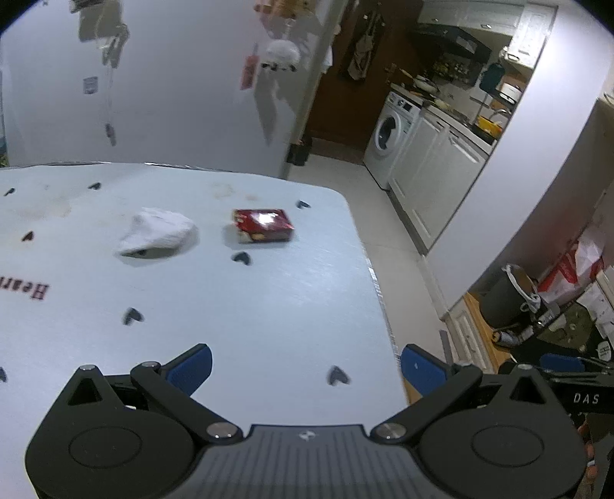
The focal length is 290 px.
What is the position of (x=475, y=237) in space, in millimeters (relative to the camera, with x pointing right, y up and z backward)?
(904, 224, -1337)

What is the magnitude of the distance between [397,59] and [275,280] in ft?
9.70

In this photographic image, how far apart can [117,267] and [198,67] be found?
0.61m

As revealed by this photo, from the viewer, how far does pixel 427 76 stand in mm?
2242

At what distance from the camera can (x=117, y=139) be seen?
2.242 ft

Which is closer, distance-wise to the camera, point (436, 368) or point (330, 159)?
point (436, 368)

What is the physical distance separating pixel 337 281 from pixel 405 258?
153.0 cm

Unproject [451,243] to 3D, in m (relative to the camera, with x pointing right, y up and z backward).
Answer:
(0.850, 0.212, -1.524)

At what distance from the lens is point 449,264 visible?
1531mm

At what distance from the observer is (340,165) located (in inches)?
100.44

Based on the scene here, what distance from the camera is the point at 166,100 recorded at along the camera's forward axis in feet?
2.07

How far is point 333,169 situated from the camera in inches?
96.36

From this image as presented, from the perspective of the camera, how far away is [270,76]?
635 mm

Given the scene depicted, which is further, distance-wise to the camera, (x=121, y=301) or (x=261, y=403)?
(x=121, y=301)

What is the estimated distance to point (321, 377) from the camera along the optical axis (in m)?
0.32

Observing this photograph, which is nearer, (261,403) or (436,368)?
(436,368)

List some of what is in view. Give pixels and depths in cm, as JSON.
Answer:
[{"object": "small red glossy snack packet", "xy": [263, 226], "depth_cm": 43.1}, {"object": "crumpled white tissue", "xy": [158, 234], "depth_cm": 35.6}, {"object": "pale blue tablecloth-covered table", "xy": [268, 306], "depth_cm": 36.8}]

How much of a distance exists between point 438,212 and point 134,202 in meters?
1.74
